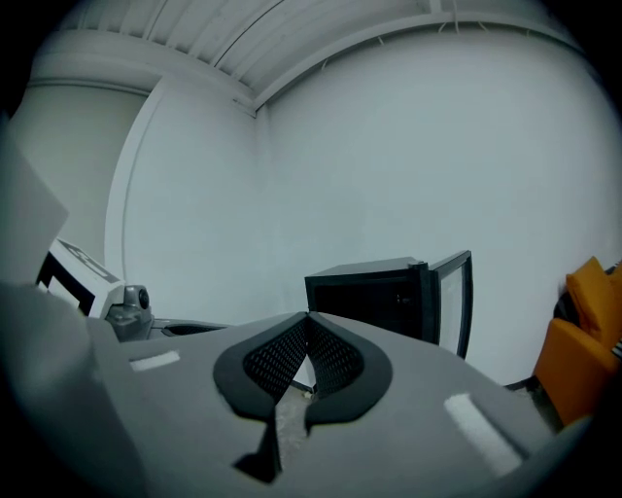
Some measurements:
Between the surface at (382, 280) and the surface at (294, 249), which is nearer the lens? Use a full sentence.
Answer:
Of the surface at (382, 280) and the surface at (294, 249), the one nearer the lens is the surface at (382, 280).
